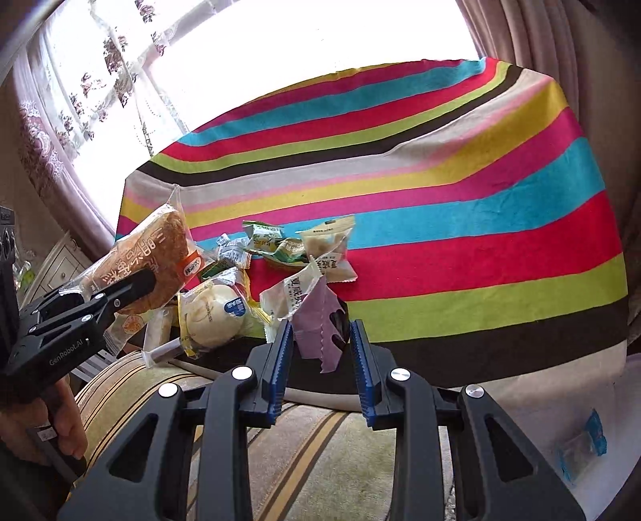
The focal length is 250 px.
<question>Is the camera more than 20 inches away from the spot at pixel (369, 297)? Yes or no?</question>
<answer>no</answer>
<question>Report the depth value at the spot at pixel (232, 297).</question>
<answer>9.5 inches</answer>
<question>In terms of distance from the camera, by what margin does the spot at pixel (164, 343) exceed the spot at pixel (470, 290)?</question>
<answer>2.6 inches</answer>
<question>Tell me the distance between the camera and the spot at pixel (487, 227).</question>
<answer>9.2 inches</answer>
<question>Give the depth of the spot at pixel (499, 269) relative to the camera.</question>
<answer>7.8 inches</answer>
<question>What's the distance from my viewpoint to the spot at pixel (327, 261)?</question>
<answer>9.6 inches</answer>
